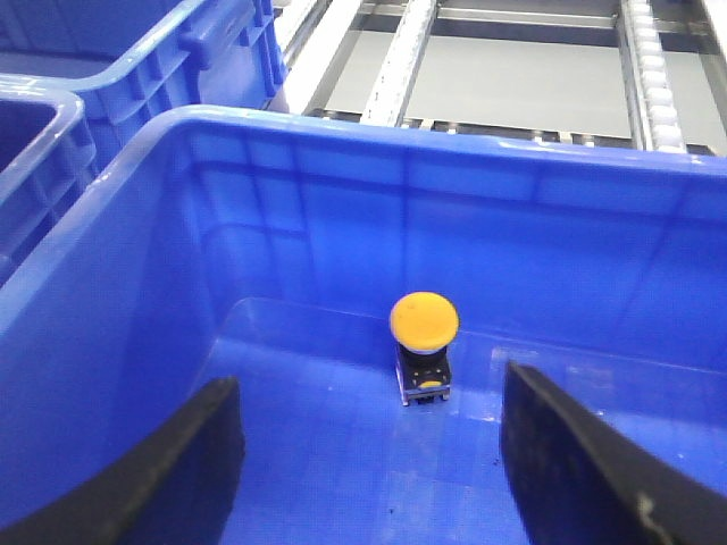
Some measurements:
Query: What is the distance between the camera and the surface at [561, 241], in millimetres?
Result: 302
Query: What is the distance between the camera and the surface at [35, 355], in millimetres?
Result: 226
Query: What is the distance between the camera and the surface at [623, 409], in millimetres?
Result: 340
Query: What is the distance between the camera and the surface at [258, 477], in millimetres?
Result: 322
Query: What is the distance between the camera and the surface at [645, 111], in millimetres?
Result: 562
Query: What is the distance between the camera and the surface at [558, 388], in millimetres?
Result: 102
